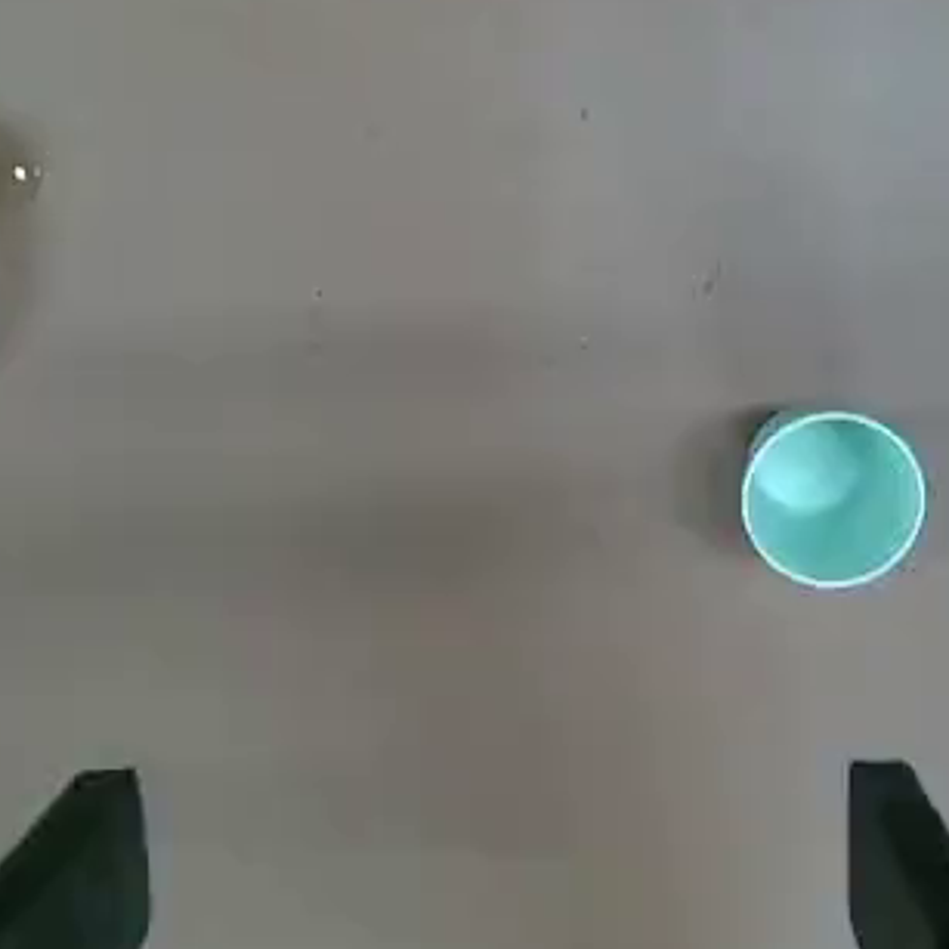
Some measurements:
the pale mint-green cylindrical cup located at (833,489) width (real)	85 millimeters
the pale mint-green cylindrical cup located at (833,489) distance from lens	569 millimeters
